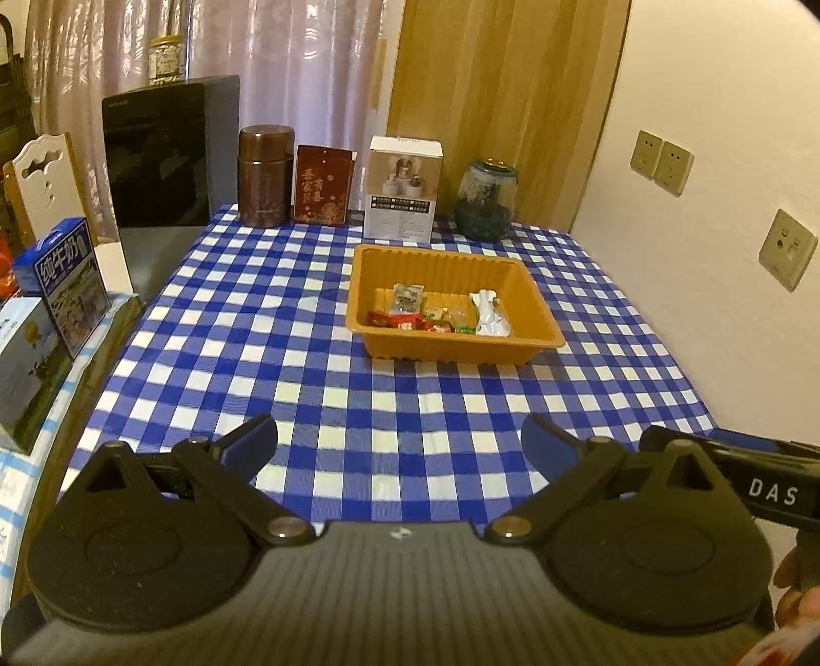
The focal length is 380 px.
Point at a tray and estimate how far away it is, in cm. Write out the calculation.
Pixel: (533, 287)
Edges: (347, 299), (553, 317)
Size in the image = √((553 - 347)² + (317 - 299)²) = 207 px
Real size ≈ 27.8 cm
Depth = focal length × real size / size in the image = 380 × 27.8 / 207 = 51.0 cm
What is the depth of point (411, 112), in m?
0.719
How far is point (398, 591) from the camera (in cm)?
4.5
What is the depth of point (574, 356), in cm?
54.2
